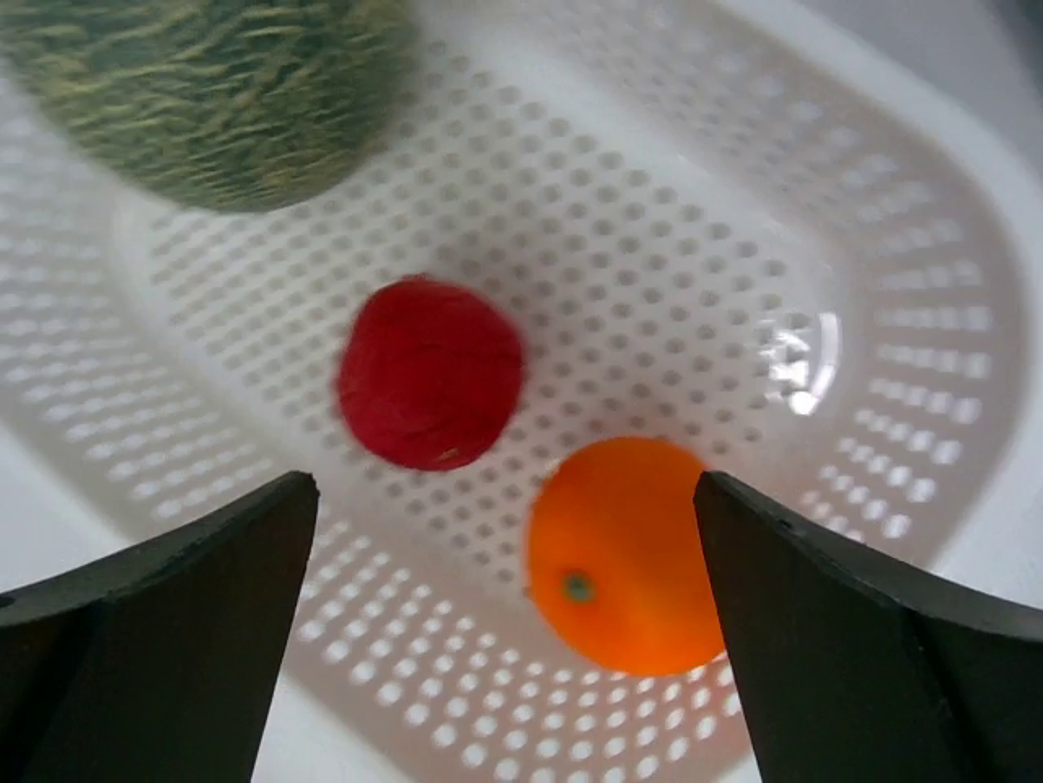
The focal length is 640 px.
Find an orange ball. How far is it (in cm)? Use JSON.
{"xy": [616, 566], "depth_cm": 18.9}
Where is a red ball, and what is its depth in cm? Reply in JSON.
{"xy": [432, 367], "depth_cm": 19.8}
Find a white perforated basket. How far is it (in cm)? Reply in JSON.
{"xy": [758, 253], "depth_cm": 22.7}
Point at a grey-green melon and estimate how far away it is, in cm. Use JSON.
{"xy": [225, 105], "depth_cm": 16.9}
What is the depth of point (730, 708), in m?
0.185
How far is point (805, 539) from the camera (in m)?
0.102
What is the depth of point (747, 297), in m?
0.230
